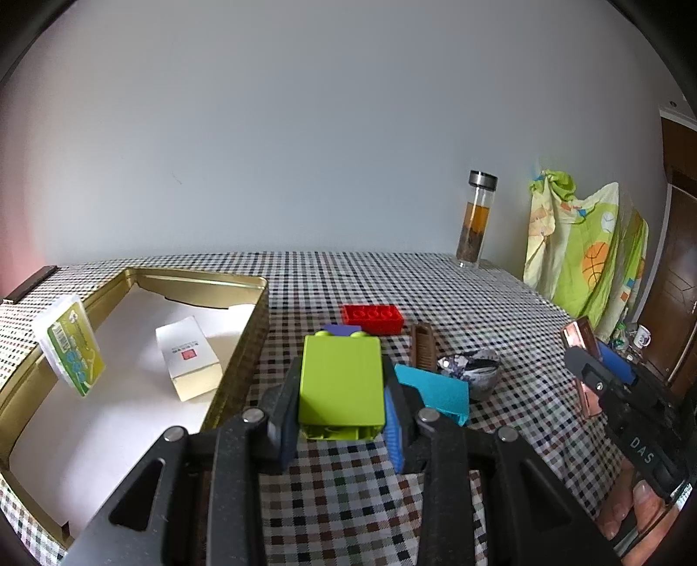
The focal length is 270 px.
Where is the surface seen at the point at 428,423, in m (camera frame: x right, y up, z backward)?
(0.027, -0.039, -0.073)

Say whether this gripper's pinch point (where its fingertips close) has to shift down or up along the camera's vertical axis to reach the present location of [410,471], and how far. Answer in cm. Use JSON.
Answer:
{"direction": "down", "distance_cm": 1.8}

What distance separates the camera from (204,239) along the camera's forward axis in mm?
452

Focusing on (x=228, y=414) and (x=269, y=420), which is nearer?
(x=269, y=420)

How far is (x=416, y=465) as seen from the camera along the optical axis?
6.5 centimetres

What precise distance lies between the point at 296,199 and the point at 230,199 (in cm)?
12.3

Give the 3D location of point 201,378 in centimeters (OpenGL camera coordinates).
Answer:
(-10.3, -6.0, -17.0)

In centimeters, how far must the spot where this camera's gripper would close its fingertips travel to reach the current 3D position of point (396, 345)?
15.6

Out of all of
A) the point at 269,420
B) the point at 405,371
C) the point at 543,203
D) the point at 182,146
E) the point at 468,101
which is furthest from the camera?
the point at 543,203

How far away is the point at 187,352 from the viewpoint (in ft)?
0.587

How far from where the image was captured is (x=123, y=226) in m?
0.385

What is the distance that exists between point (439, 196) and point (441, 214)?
0.042 m

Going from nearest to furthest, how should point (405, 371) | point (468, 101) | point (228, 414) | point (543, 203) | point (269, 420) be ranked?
1. point (269, 420)
2. point (228, 414)
3. point (405, 371)
4. point (468, 101)
5. point (543, 203)

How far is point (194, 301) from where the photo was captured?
27.8 centimetres

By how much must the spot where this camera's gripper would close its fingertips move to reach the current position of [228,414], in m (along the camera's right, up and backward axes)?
(-0.070, -0.039, -0.015)

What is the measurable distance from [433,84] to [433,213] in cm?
29.5

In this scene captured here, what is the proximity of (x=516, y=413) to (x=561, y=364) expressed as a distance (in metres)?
0.148

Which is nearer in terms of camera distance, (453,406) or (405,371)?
(453,406)

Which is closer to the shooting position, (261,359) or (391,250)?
(261,359)

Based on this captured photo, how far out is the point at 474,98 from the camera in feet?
1.379

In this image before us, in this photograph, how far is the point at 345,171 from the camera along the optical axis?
457 mm

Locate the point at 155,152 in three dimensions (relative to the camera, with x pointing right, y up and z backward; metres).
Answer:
(-0.341, 0.266, -0.346)

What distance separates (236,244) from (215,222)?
0.198 feet

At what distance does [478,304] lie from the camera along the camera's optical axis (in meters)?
0.385

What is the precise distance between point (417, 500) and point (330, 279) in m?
0.324

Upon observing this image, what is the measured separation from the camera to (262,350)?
24.6 centimetres

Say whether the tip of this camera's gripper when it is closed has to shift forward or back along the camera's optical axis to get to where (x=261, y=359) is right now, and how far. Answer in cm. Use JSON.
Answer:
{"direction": "forward", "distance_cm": 10.3}
